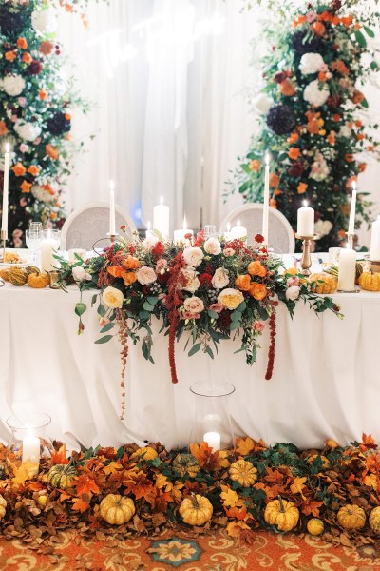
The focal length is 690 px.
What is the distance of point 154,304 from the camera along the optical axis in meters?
2.53

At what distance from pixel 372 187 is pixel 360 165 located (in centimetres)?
49

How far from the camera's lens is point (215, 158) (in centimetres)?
524

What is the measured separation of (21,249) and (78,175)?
5.90 feet

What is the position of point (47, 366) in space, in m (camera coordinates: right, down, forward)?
(-0.56, 0.32, 2.71)

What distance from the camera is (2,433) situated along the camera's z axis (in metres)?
2.79

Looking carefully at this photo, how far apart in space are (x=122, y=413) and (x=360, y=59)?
335cm

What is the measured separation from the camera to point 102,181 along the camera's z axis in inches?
206

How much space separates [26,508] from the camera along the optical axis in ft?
7.94

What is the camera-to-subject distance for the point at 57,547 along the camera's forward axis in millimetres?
2293

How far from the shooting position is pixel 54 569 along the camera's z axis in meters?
2.18

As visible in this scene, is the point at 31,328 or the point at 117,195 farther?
the point at 117,195

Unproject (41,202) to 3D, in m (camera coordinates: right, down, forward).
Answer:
(-1.03, -0.58, 4.80)

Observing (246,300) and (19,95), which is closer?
(246,300)

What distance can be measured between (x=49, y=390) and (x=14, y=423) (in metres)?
0.19

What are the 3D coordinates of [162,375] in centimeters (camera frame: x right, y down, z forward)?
(-11, 35, 273)

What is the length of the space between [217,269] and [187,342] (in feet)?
1.02

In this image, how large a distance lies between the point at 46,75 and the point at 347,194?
224 centimetres

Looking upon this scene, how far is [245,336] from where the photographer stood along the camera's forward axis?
2635 mm

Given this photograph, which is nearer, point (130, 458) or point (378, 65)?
point (130, 458)

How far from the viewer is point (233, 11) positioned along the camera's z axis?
505 centimetres
